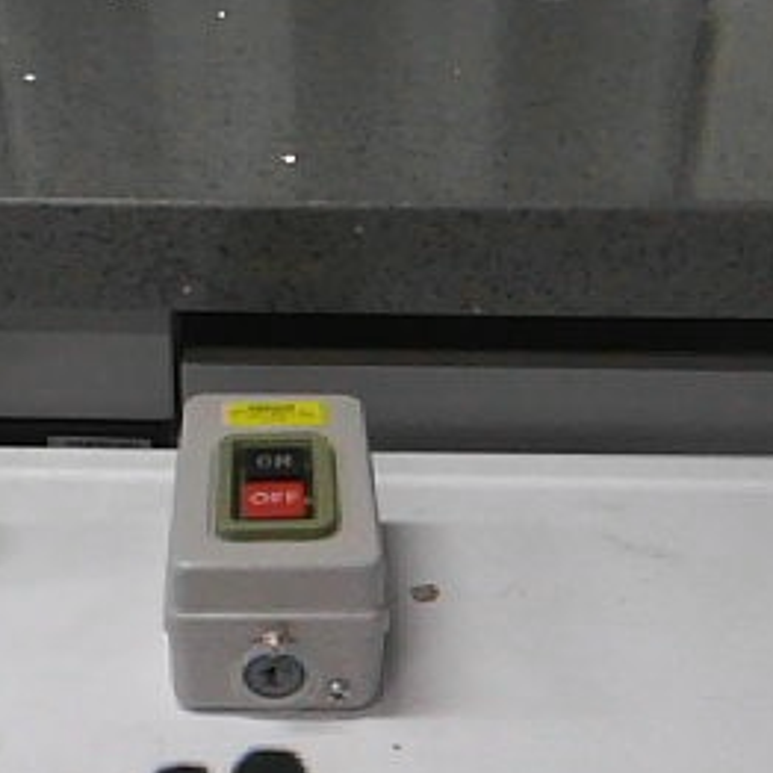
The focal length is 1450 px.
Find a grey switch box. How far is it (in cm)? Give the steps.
Pixel: (272, 564)
Edges: (169, 553), (382, 553)
Apparent size = 382 − 169 = 213 px
Physical size ≈ 5.5 cm
Depth = focal length × physical size / apparent size = 1450 × 5.5 / 213 = 37.4 cm
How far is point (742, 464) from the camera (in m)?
0.512
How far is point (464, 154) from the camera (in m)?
0.521
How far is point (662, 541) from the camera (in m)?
0.469
